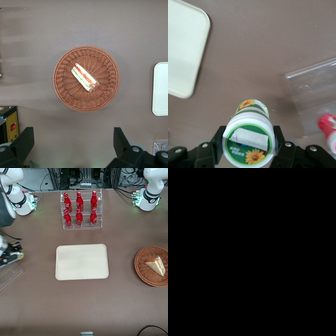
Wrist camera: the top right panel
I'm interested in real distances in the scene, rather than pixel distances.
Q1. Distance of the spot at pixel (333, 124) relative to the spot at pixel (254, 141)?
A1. Around 25 centimetres.

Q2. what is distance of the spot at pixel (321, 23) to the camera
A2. Around 35 centimetres.

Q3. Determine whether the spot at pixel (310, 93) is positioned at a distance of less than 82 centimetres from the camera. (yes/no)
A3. Yes.

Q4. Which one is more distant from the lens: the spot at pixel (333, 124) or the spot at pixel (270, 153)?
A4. The spot at pixel (333, 124).

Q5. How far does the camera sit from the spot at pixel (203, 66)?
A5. Around 41 centimetres.

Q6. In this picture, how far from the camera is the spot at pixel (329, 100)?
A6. Around 41 centimetres.

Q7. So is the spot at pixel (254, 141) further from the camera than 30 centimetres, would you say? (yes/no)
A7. No.

